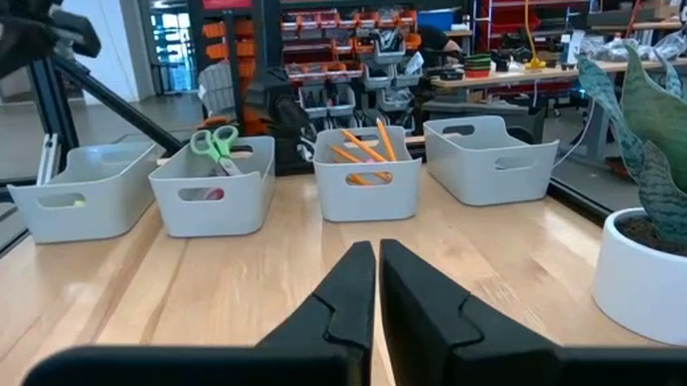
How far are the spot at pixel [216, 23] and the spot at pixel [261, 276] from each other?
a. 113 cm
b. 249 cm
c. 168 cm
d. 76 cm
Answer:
b
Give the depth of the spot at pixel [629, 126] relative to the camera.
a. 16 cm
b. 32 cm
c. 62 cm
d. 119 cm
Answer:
b
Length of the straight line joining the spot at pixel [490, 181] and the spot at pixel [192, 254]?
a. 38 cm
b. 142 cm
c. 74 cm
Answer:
a
